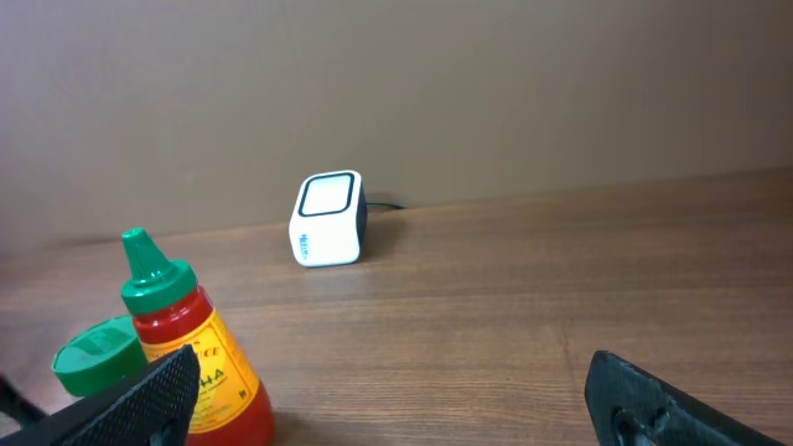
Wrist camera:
**Question:** Please find the distance between the green-lidded jar at pixel (103, 357) and the gripper's fingertips. (in cm)
**Answer:** approximately 29.8 cm

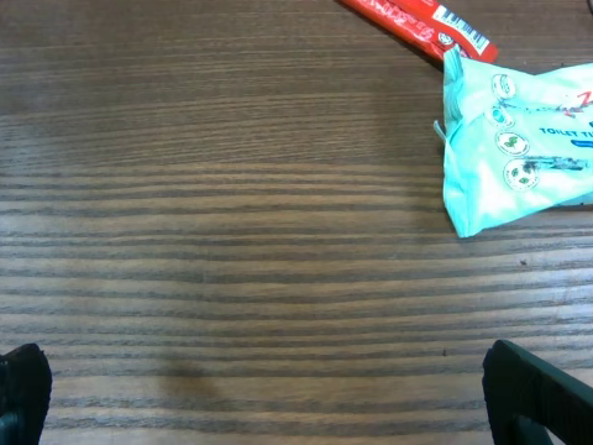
**Question:** Please find the distance between the teal wipes packet and the gripper's fingertips. (in cm)
**Answer:** approximately 16.2 cm

